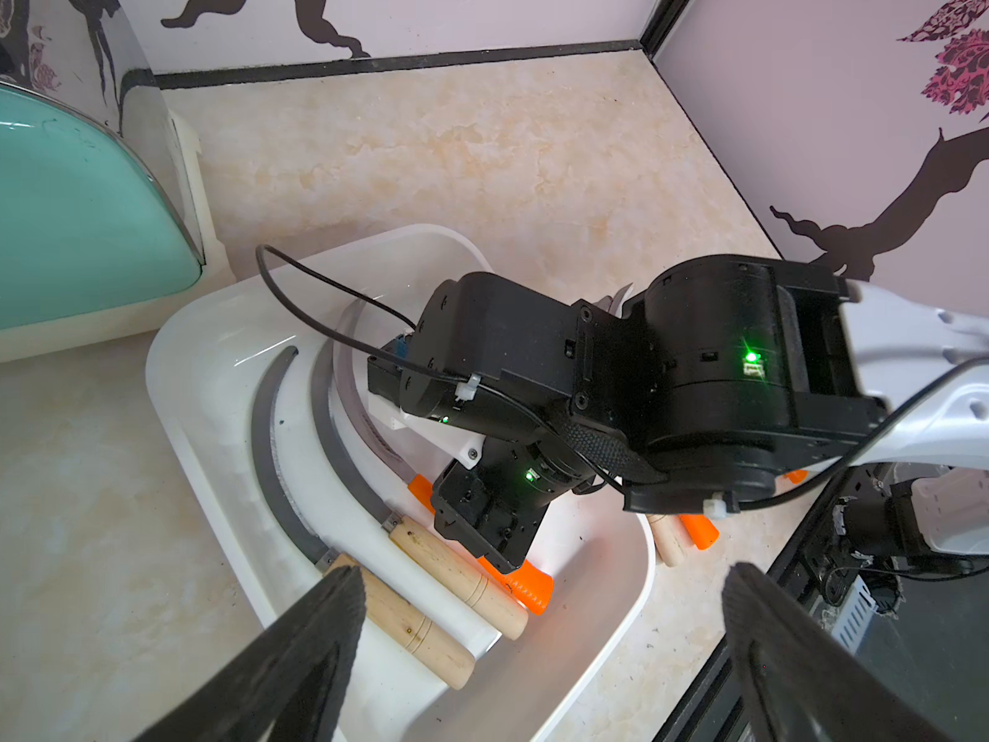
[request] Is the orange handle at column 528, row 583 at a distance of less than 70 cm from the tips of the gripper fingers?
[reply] Yes
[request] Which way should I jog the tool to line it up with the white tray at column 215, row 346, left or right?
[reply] left
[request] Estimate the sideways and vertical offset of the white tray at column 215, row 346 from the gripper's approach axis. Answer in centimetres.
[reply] left by 22.9, down by 4.0
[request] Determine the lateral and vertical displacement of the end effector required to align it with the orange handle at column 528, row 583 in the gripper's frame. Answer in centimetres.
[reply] left by 0.8, down by 22.4
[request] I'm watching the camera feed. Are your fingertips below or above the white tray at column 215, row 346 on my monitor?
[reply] Below
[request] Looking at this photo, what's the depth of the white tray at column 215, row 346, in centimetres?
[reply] 29.3
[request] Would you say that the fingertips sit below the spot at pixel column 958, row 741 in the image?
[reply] No
